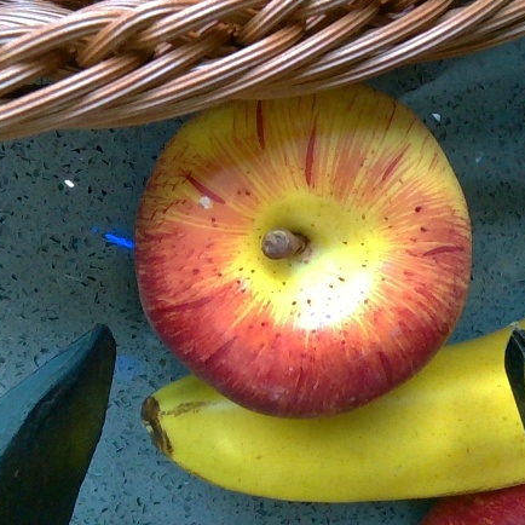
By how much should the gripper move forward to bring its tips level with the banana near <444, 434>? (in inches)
0.3 in
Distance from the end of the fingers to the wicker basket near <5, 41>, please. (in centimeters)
7.5 cm
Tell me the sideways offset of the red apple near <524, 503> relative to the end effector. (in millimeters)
64 mm to the right
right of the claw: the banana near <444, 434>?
yes
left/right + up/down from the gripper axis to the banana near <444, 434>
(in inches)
1.6 in to the right / 1.5 in down
